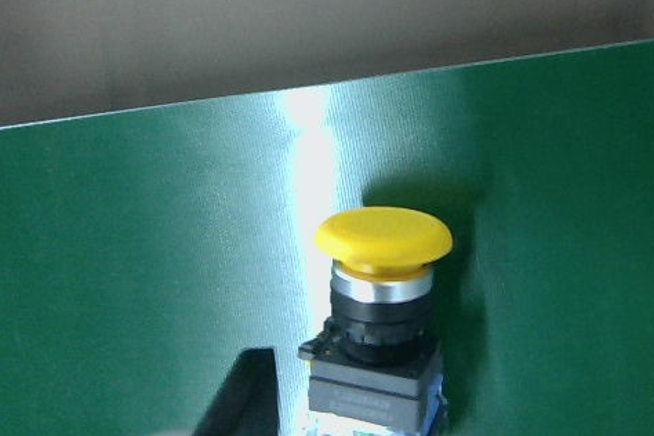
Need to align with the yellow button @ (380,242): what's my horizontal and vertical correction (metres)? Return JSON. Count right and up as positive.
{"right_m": -0.023, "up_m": 0.025}
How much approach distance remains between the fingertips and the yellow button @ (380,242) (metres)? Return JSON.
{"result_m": 0.019}
